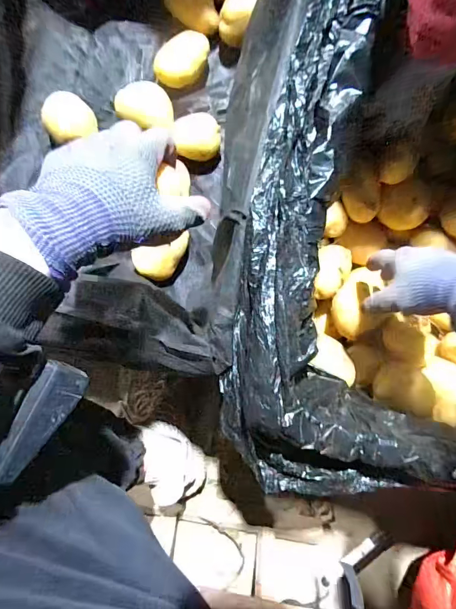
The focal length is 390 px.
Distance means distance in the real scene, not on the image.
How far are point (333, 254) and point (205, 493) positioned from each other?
40.1cm

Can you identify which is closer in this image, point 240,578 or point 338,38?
point 338,38

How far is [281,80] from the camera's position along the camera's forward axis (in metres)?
0.35

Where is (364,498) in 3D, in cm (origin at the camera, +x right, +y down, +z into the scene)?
(22.8, 32.3, 64.8)

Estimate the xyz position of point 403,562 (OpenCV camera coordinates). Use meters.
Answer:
(0.284, 0.417, 0.627)

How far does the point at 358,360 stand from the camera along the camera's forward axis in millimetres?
497

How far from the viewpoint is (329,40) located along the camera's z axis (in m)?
0.32

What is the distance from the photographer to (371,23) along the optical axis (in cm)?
31.7

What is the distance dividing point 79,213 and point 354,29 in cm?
27.3

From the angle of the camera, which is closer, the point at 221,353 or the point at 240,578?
the point at 221,353

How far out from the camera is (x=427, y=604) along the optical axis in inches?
21.66

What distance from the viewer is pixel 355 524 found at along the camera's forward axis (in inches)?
24.98

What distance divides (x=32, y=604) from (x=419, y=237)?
55.4cm

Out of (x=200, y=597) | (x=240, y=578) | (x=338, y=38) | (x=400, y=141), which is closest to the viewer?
(x=338, y=38)

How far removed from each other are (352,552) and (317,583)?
0.243ft

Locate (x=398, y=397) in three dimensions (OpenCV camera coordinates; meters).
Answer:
(0.198, 0.108, 0.450)

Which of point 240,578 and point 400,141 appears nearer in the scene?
point 400,141

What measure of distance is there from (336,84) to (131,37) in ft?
1.26

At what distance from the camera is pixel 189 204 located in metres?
0.28

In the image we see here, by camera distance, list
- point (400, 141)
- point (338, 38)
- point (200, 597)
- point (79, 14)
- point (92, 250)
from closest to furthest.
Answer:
point (92, 250), point (338, 38), point (200, 597), point (400, 141), point (79, 14)

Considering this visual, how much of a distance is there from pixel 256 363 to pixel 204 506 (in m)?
0.37

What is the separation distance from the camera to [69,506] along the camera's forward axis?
0.28 metres

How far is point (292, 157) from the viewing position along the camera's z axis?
1.045 feet
